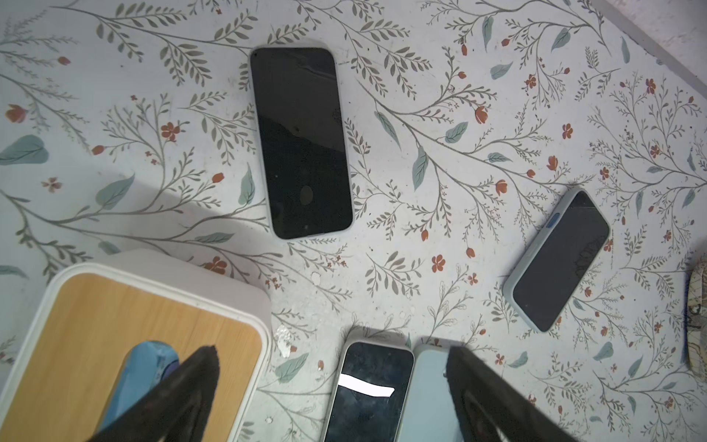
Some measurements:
the point at (357, 128) distance from lens (centimetres) ... 22.1
shallower of the point at (161, 196) and the point at (428, 303) ... point at (161, 196)
sensor-to-point at (110, 46) distance (centimetres) ... 18.0
direct distance the point at (161, 196)–the point at (407, 186) (centimetres) ... 20.5
